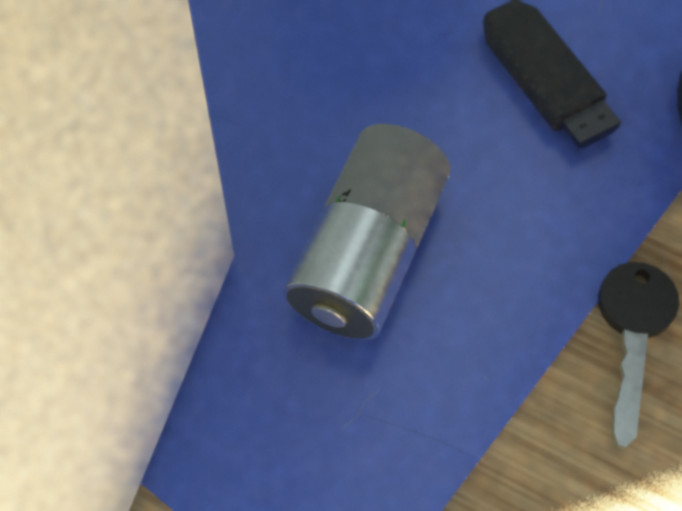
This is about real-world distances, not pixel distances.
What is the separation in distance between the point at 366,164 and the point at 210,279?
4.8cm

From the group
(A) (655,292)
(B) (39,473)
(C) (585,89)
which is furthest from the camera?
(C) (585,89)

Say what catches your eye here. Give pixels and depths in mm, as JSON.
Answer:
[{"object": "plug", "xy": [549, 72], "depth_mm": 298}]

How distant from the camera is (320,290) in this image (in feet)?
0.823

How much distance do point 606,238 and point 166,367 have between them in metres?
0.122

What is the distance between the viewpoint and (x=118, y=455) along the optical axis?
8.94 inches

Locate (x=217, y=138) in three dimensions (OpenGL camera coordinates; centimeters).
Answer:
(-3.5, 3.3, -29.8)

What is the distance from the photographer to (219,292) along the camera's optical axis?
0.277m

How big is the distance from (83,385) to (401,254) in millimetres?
95

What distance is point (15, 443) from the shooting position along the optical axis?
169 mm

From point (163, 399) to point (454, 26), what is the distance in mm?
144

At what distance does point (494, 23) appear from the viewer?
12.05 inches

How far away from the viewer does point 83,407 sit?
19.6 centimetres

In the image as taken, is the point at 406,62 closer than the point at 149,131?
No

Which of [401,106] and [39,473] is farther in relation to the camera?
[401,106]

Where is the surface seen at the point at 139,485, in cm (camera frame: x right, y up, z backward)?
(-4.8, -5.5, -25.6)

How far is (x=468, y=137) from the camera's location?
29.9 cm

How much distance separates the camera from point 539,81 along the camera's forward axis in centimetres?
29.7
